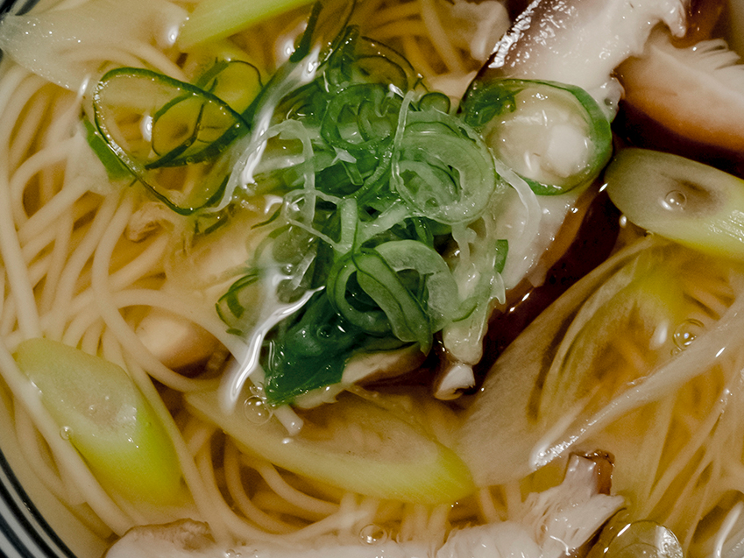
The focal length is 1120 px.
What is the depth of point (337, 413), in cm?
14.0
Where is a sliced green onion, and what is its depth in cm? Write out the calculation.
Pixel: (541, 130)
Opposite edges: (466, 94), (605, 162)
Size in the image = √((605 − 466)² + (162 − 94)²) = 155 px
Actual size ≈ 1.9 cm
Distance = focal length × actual size ÷ size in the image = 1120 × 1.9 ÷ 155 = 13.7 cm
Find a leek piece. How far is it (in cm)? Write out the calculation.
Pixel: (350, 448)
Opposite edges: (186, 399), (471, 482)
Size in the image = √((471 − 186)² + (482 − 399)²) = 297 px
Actual size ≈ 3.6 cm
Distance = focal length × actual size ÷ size in the image = 1120 × 3.6 ÷ 297 = 13.6 cm
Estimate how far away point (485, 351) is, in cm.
13.9
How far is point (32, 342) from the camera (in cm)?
13.8
